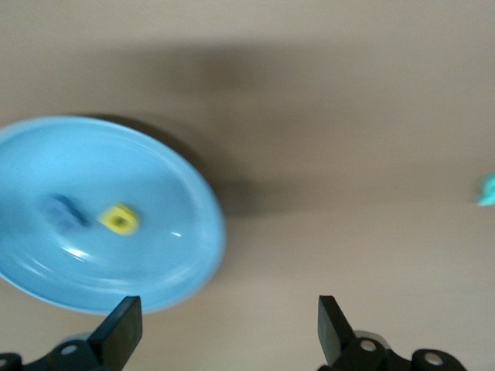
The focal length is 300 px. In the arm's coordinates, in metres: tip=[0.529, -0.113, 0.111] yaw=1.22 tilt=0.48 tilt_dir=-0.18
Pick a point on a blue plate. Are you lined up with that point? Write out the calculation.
Blue plate: pixel (71, 169)
Spot straight below the gripper: (225, 189)
Offset right in the image ≈ -0.120 m
Offset up in the image ≈ 0.029 m
Image right, in the arm's axes = (cos(yaw), sin(yaw)) = (cos(1.22), sin(1.22)) = (0.344, 0.939)
Image up, in the arm's axes = (-sin(yaw), cos(yaw)) = (-0.939, 0.344)
Move = offset right × image right + offset up × image up = -0.120 × (0.344, 0.939) + 0.029 × (-0.939, 0.344) = (-0.069, -0.103) m
Target = tip + move = (0.529, -0.113) + (-0.069, -0.103) = (0.460, -0.216) m
Distance to move = √((-0.069)² + (-0.103)²) = 0.124 m
Lined up (within 0.02 m)? 0.124 ≥ 0.02, so no
